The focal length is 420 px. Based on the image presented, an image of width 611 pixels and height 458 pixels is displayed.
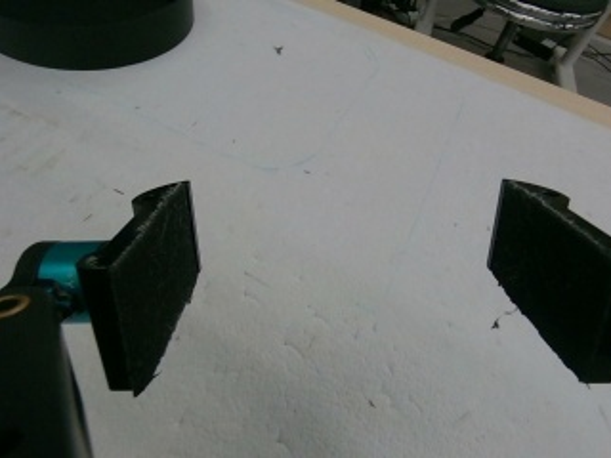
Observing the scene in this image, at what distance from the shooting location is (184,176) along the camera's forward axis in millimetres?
238

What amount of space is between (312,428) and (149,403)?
0.215 feet

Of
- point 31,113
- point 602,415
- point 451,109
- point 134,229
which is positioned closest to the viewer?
point 134,229

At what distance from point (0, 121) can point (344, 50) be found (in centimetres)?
25.3

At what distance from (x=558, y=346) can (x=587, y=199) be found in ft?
0.80

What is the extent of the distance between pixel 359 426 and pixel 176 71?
10.23 inches

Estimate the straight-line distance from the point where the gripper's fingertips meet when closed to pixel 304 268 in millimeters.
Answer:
102

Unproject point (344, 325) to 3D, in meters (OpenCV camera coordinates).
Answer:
(0.019, 0.046, 0.197)

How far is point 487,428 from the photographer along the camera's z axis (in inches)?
6.96

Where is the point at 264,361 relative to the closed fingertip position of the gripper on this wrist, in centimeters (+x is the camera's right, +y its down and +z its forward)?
(-2.8, 4.9, 6.9)

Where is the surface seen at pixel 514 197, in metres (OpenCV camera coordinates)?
(0.051, -0.008, 0.101)

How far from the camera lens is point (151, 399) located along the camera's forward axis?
16.5 centimetres

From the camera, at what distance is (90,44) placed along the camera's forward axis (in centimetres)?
26.8

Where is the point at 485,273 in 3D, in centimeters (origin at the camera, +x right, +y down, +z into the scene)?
(10.0, 2.5, 22.8)

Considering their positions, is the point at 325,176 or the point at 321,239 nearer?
the point at 321,239

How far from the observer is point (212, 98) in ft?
0.94

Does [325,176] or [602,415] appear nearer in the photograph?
[602,415]

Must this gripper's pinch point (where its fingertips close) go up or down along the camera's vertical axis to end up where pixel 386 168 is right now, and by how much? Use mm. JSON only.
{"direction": "up", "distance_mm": 48}

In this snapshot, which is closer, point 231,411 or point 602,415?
point 231,411

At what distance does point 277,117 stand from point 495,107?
0.594 feet

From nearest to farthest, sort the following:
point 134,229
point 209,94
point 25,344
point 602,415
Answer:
point 25,344, point 134,229, point 602,415, point 209,94

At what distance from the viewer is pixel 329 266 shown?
216 millimetres

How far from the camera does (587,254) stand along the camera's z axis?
7.9 centimetres

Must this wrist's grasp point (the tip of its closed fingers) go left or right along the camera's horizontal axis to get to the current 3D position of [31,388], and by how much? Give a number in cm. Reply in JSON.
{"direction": "left", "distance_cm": 4.5}

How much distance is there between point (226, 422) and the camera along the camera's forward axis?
6.45 inches

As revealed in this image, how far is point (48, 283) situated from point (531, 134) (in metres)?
0.34

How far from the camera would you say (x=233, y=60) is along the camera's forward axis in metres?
0.32
